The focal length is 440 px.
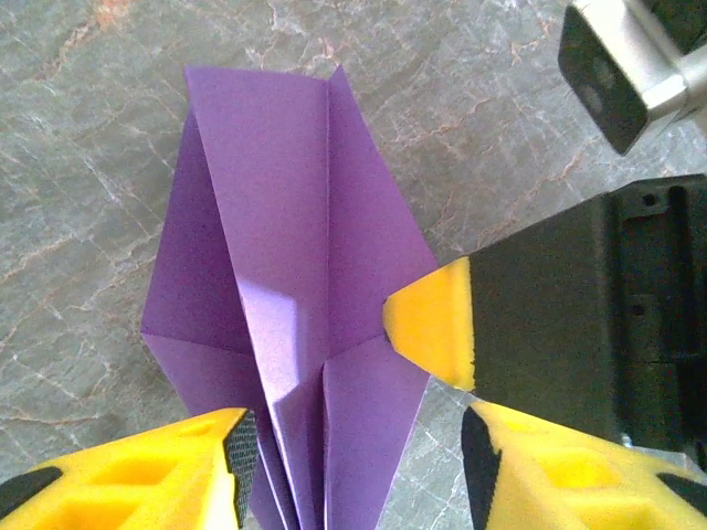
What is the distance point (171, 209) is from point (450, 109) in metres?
0.138

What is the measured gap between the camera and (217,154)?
13.0 cm

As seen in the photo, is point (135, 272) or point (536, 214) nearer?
point (135, 272)

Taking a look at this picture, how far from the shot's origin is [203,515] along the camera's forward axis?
0.069 metres

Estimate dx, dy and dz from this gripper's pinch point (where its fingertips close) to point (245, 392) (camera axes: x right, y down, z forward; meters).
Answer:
(-0.034, 0.005, 0.043)

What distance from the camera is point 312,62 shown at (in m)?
0.187

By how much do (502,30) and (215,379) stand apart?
227mm

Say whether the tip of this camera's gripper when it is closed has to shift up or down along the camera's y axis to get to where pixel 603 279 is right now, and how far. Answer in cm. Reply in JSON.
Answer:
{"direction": "up", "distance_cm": 3.2}

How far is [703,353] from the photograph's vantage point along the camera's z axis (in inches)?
3.64

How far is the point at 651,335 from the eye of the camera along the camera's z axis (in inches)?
3.76

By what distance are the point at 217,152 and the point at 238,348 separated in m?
0.062

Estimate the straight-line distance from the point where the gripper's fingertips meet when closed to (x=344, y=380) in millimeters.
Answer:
46

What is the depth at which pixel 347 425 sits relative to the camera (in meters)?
0.135

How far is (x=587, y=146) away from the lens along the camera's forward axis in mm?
243

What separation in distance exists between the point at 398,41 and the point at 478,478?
0.631ft

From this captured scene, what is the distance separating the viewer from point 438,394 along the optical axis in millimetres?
185

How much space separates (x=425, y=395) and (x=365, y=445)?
5.6 centimetres

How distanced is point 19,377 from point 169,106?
4.11 inches

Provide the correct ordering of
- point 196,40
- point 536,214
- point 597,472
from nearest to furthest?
point 597,472, point 196,40, point 536,214

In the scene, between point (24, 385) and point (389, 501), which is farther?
point (389, 501)

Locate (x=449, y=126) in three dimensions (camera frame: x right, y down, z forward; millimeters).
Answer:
(49, -67, 209)

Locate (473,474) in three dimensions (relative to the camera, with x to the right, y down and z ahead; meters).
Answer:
(0.025, 0.041, 0.085)

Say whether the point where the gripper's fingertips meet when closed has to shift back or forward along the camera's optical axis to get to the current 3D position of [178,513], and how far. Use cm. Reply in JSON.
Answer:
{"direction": "back", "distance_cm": 3.3}

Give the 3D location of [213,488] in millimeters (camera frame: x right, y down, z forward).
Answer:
(-23, 38, 73)

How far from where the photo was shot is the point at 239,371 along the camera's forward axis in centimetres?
14.0

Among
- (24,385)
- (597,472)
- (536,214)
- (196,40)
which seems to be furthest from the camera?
(536,214)

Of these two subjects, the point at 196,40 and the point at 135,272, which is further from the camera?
the point at 196,40
